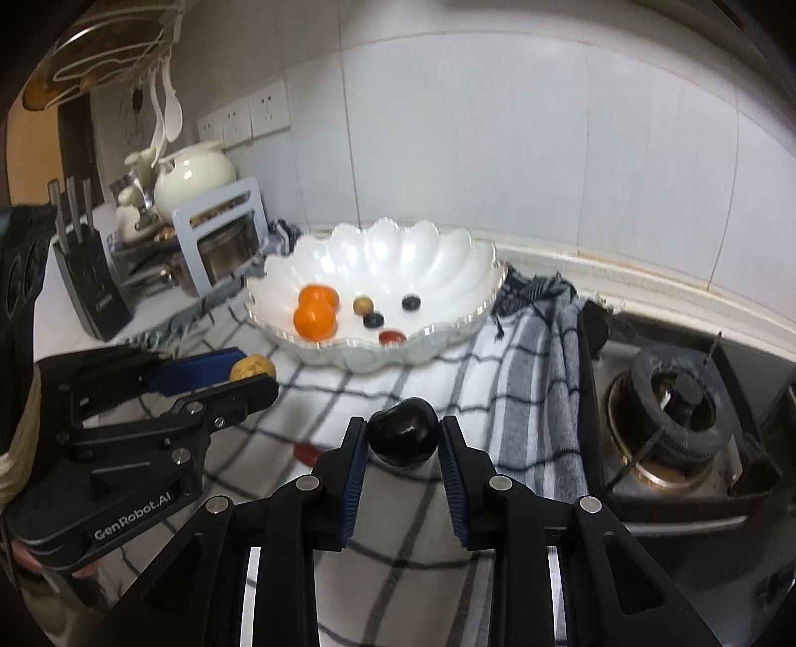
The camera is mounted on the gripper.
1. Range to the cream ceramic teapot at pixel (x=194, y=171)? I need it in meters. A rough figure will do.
approx. 0.35 m
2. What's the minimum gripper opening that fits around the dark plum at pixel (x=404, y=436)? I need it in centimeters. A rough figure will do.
approx. 3 cm
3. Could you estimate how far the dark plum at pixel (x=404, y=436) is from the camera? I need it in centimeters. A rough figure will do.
approx. 11 cm
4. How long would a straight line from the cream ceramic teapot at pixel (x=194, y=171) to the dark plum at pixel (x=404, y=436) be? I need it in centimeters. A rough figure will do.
approx. 51 cm
